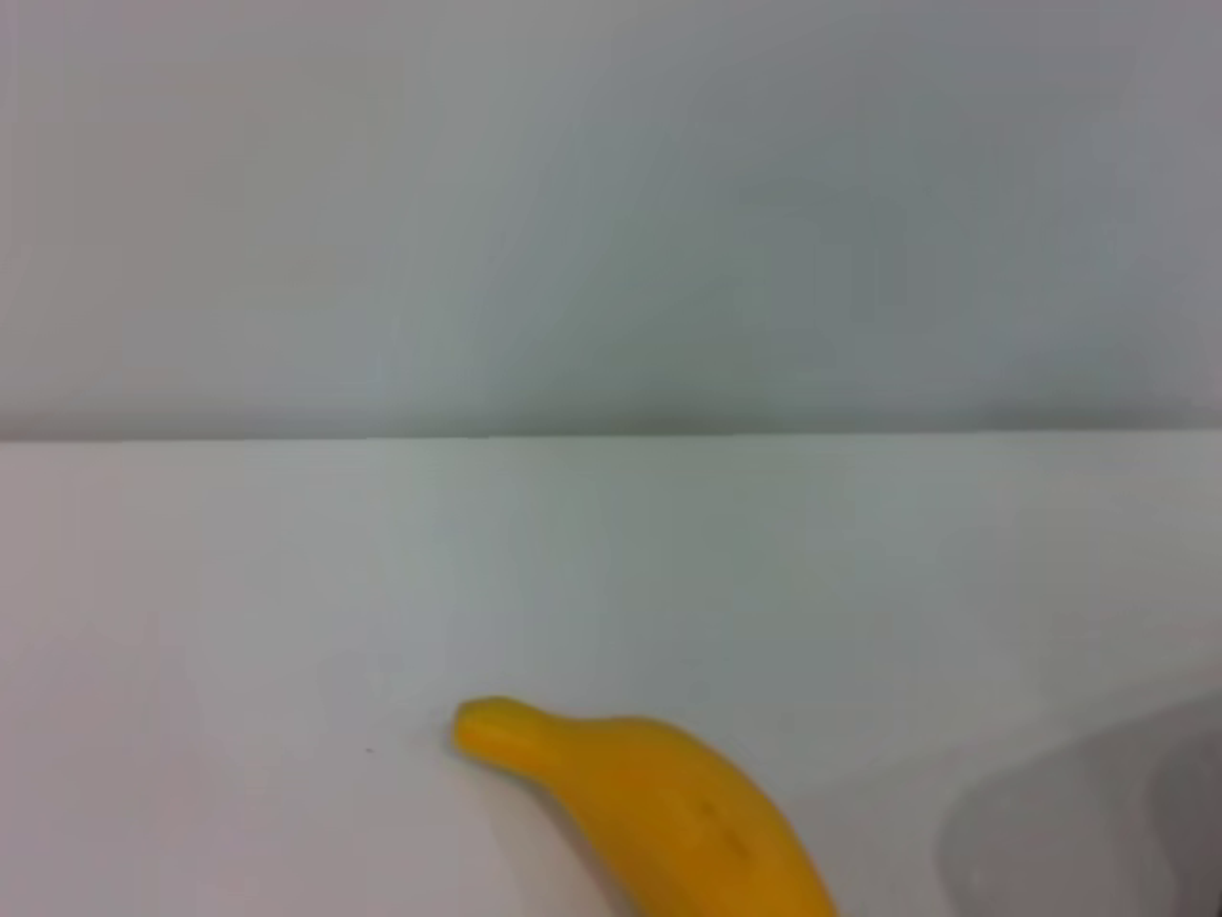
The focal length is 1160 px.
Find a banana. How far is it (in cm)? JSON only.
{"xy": [680, 826], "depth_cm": 24.0}
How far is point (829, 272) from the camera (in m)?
0.417
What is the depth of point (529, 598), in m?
0.341
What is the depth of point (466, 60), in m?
0.327
